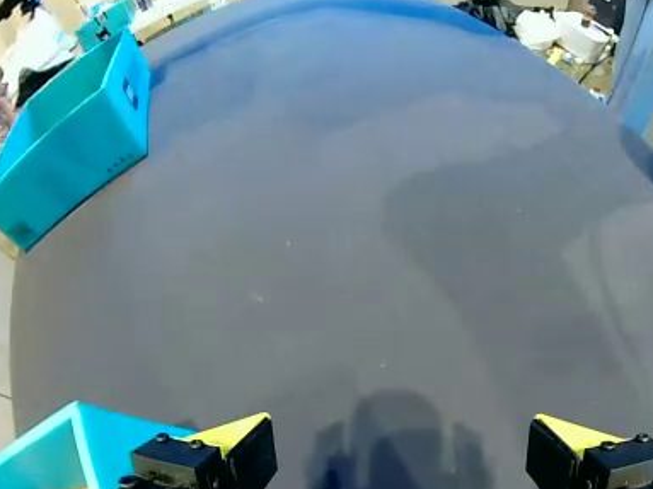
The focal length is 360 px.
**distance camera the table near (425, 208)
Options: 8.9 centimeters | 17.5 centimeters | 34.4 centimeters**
34.4 centimeters

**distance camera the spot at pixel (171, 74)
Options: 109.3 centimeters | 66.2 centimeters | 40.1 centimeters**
66.2 centimeters

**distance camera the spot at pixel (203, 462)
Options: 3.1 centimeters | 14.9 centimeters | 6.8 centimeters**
6.8 centimeters

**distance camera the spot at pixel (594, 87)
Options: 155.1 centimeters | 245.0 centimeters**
155.1 centimeters

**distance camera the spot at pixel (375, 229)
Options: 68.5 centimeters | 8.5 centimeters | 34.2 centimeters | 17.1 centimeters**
34.2 centimeters

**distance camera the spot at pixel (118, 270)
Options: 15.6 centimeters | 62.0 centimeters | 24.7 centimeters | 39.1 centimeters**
39.1 centimeters

